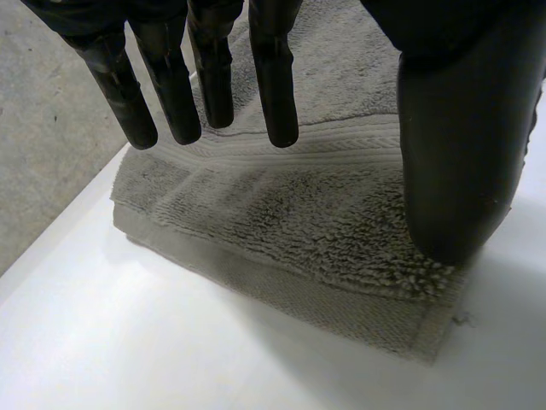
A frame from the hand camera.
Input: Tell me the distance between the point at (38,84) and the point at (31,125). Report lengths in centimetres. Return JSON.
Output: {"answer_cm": 6.2}
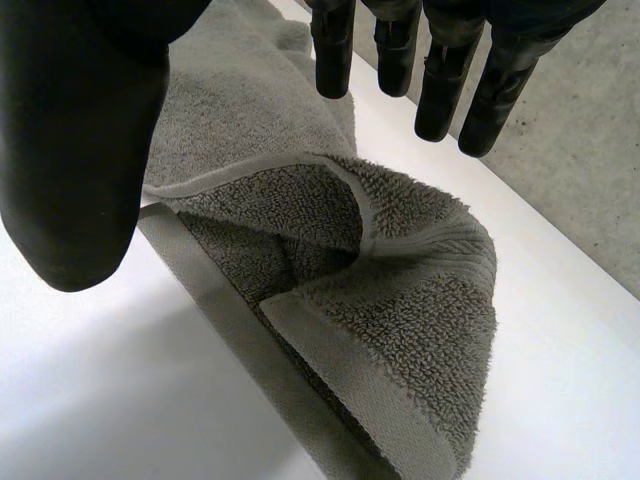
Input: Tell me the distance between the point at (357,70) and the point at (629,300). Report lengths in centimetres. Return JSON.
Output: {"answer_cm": 50.0}
